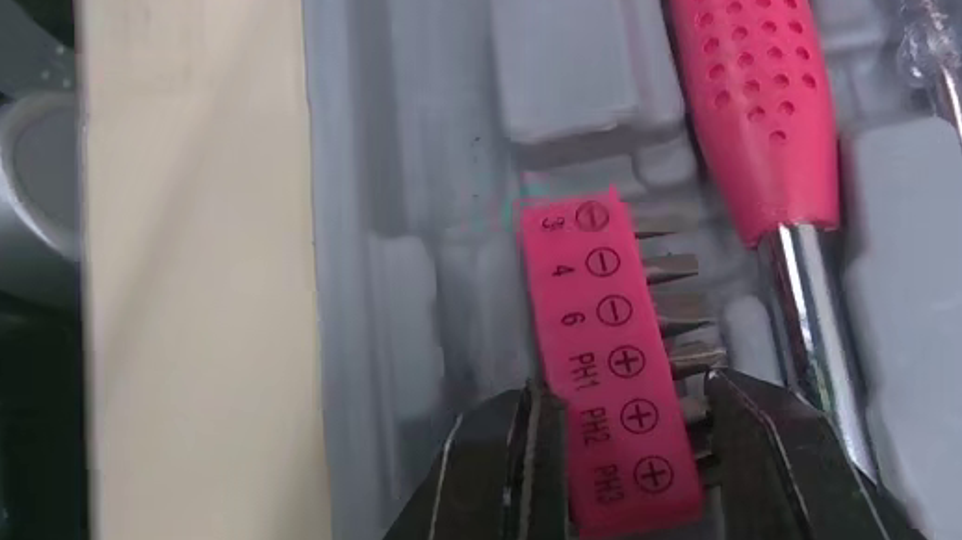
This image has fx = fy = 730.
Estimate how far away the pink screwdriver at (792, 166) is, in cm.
10.7
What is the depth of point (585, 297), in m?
0.106
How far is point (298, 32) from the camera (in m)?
0.141
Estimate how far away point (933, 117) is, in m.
0.107
